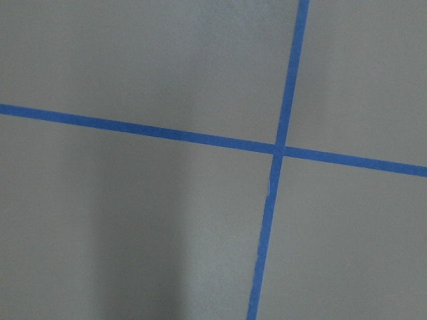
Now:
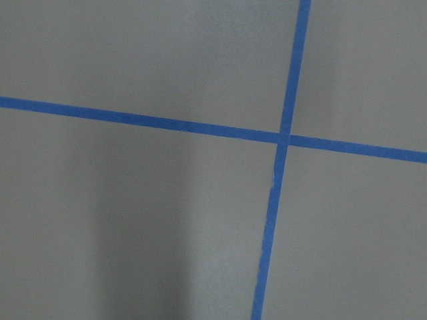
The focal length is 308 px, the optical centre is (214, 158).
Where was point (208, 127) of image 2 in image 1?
[208, 137]
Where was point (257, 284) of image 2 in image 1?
[252, 287]
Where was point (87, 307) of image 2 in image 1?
[89, 308]
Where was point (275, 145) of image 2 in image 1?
[271, 155]
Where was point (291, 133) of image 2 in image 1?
[286, 144]
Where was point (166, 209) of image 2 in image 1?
[167, 215]
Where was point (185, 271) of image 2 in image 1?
[184, 274]
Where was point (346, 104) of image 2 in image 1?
[337, 118]
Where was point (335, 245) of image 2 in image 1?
[327, 251]
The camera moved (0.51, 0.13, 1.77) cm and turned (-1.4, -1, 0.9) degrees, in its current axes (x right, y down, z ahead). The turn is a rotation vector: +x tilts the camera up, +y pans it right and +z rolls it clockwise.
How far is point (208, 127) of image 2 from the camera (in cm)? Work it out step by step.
In image 1: (208, 137)
Lens distortion: small
Without the rotation = (208, 137) rotated by (1.4, 1, -0.9) degrees = (213, 129)
Disparity in x = 213 - 208 = 5 px, too small to triangulate
Estimated depth: about 28.5 cm
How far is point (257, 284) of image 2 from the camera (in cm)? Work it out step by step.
In image 1: (252, 287)
Lens distortion: small
Without the rotation = (252, 287) rotated by (1.4, 1, -0.9) degrees = (259, 278)
Disparity in y = 278 - 284 = -6 px, too small to triangulate
Estimated depth: about 29.8 cm
